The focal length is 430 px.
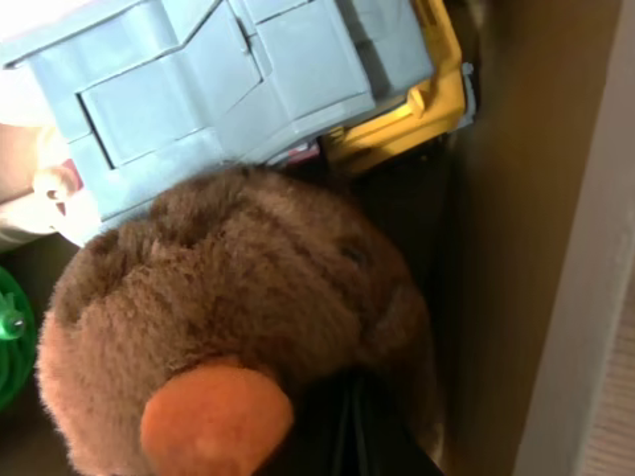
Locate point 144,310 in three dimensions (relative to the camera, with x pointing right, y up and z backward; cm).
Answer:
(-3.4, -1.4, -8.7)

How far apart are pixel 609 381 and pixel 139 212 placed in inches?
6.76

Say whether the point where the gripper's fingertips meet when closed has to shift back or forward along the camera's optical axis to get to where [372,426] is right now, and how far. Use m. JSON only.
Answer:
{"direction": "back", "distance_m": 0.028}

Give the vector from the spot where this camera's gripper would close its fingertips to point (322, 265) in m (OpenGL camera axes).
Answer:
(-0.006, 0.029, 0.003)

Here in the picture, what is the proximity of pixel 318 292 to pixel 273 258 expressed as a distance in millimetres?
12

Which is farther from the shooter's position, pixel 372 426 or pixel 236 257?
pixel 236 257

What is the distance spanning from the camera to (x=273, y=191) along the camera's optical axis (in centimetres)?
9.4

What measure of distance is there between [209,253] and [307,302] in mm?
22

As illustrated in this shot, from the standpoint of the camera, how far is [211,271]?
0.09 m

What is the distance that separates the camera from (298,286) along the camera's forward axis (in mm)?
89

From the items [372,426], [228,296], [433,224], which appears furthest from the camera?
[433,224]

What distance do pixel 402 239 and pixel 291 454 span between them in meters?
0.10

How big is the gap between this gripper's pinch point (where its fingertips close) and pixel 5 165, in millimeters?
146

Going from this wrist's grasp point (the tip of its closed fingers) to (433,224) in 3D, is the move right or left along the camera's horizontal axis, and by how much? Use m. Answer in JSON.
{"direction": "right", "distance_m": 0.035}

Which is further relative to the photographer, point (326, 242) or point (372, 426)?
point (326, 242)

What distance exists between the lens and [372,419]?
6.9cm

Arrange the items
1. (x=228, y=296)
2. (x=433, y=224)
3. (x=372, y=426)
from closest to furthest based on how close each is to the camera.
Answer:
(x=372, y=426) < (x=228, y=296) < (x=433, y=224)

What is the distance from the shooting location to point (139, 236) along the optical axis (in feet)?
0.31

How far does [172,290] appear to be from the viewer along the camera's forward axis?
88mm

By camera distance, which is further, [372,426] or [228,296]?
[228,296]

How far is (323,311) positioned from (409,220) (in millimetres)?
72

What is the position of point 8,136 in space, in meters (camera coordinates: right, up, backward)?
(-0.108, 0.036, -0.157)

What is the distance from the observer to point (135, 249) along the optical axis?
93 mm

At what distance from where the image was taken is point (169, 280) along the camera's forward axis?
0.290ft

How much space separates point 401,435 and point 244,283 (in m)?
0.04

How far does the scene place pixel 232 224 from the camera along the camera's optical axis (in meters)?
0.09

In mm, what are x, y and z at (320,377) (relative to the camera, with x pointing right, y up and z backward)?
(1, -28, -86)
